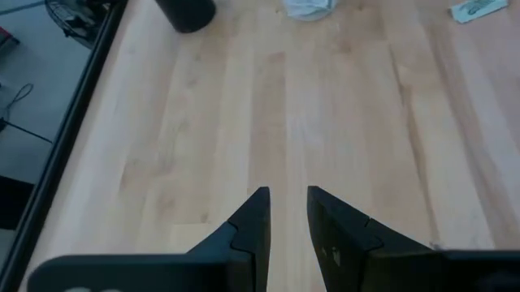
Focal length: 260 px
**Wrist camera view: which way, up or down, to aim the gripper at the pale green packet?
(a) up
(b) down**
a

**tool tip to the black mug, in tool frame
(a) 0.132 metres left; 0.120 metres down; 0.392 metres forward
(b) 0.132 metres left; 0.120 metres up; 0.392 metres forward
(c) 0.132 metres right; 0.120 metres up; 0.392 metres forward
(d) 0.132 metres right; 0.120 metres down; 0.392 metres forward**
b

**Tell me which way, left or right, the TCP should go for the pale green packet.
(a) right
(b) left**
a

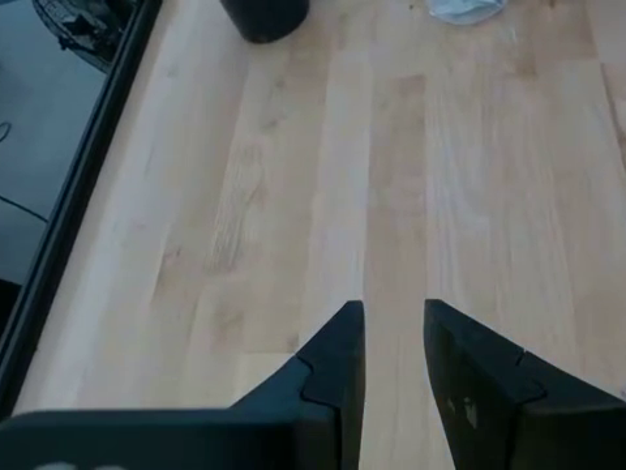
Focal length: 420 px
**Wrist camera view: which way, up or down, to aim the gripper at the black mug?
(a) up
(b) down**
a

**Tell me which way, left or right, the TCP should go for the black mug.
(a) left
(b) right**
a

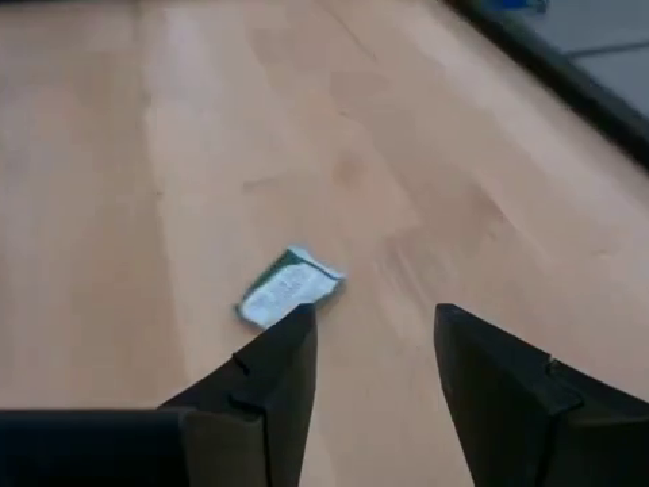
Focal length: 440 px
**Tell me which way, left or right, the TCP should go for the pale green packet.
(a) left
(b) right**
a

